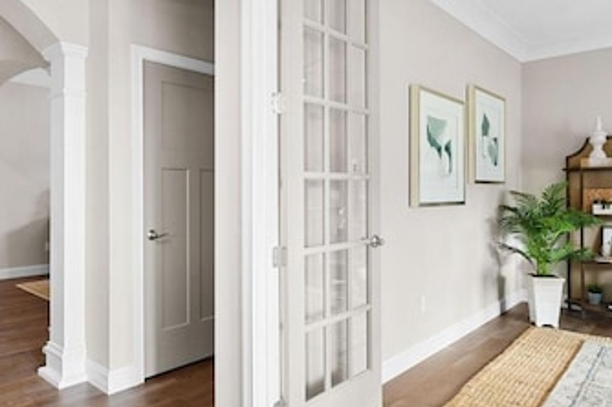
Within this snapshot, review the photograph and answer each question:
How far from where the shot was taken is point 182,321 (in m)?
3.25

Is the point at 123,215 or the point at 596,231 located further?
the point at 596,231

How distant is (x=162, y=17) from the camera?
3.00m

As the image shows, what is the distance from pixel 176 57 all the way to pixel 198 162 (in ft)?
2.35

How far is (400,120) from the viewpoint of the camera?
3.15 meters

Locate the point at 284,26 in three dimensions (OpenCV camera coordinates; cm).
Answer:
(-9, -73, 195)

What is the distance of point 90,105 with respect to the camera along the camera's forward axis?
2860 millimetres

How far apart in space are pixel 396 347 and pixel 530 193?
2834 millimetres

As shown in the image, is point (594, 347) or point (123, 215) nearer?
point (123, 215)

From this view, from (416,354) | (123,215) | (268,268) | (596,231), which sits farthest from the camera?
(596,231)

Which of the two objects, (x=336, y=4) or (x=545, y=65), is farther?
(x=545, y=65)

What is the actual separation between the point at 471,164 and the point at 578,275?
6.16 ft

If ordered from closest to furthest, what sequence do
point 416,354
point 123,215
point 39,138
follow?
1. point 123,215
2. point 416,354
3. point 39,138

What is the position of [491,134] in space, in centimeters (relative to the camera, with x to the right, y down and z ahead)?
(165, -63, 439)

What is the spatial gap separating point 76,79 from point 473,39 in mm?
3160

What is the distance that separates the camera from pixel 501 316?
4638 millimetres

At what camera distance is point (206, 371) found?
126 inches

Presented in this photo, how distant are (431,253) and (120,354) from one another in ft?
7.25

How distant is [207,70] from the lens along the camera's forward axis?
328 cm

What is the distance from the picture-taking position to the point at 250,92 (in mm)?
1920

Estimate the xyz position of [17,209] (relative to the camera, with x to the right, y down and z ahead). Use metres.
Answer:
(-3.97, 0.08, 6.33)

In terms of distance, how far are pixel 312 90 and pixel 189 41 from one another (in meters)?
1.41

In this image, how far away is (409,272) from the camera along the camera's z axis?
129 inches
